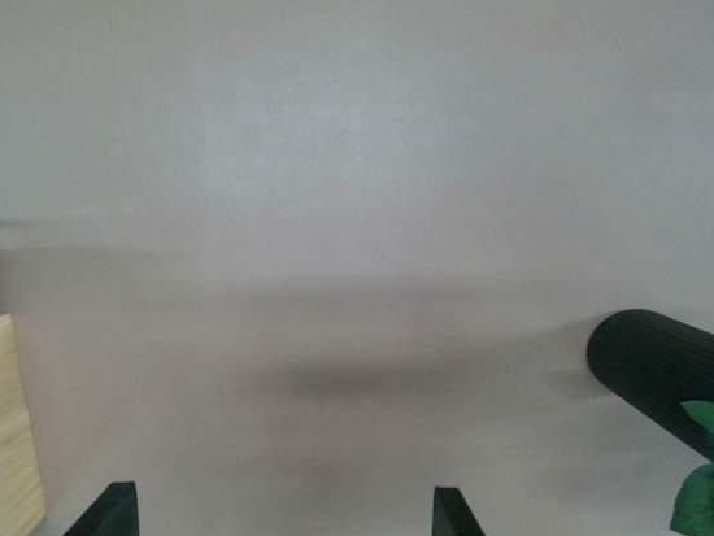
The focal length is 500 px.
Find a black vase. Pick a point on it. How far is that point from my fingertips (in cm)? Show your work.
Where the fingertips would meet: at (289, 496), depth ≈ 16.4 cm
Black vase: at (658, 362), depth ≈ 41.8 cm
Forward = object depth - fingertip depth = 41.8 - 16.4 = 25.4 cm
Right of the fingertips ≈ 29.3 cm
Down from the fingertips ≈ -1.8 cm
Straight-line distance = √(forward² + right² + down²) = √(25.4² + 29.3² + (-1.8)²) = 38.8 cm
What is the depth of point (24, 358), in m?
0.574
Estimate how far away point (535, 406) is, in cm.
56.6
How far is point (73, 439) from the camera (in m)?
0.595
